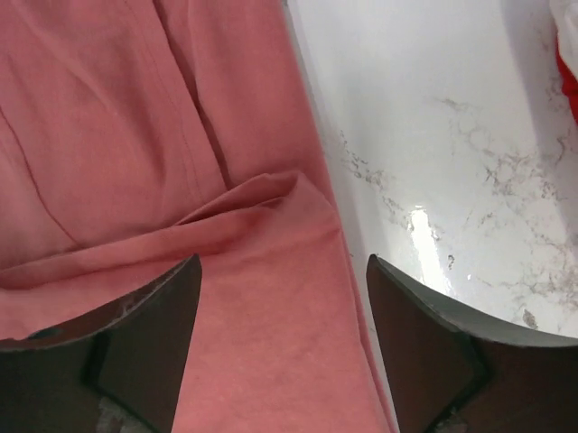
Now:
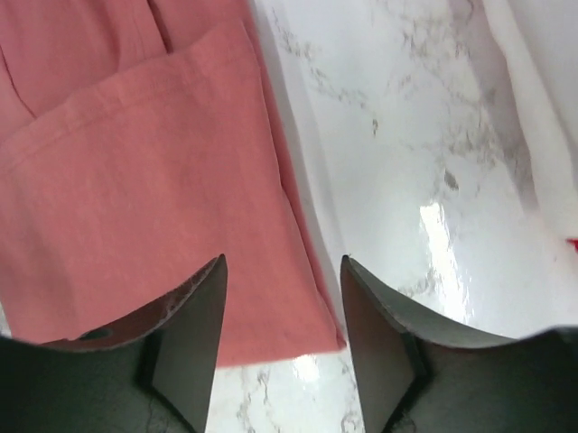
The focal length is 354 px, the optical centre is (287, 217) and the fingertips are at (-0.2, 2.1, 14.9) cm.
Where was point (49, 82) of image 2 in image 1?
[81, 195]
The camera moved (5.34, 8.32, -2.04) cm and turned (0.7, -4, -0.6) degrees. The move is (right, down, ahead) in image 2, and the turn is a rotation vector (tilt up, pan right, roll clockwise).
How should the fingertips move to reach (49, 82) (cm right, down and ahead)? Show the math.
In image 1: (81, 195)
Lens distortion: small
Corrected for the turn = (81, 195) rotated by (-0.7, 4, 0.6) degrees = (113, 198)
Parallax in y = 198 − 82 = 116 px
Pixels from centre = 198 − 217 = -19 px
Depth = (focal length × move down − pixels from centre × move ahead) ÷ parallax = (354 × 8.32 − (-19) × (-2.04)) ÷ 116 = (2945.28 − 38.76) ÷ 116 = 2906.52 ÷ 116 = 25.1 cm
Right of the camera ≈ -17.1 cm
Down from the camera ≈ -9.7 cm
From the fingertips = (right, down, depth) − fingertips = (-17.1, -9.7, 25.1) − (-0.2, 2.1, 14.9) = (-16.9, -11.8, 10.2) cm
Between the fingers? no
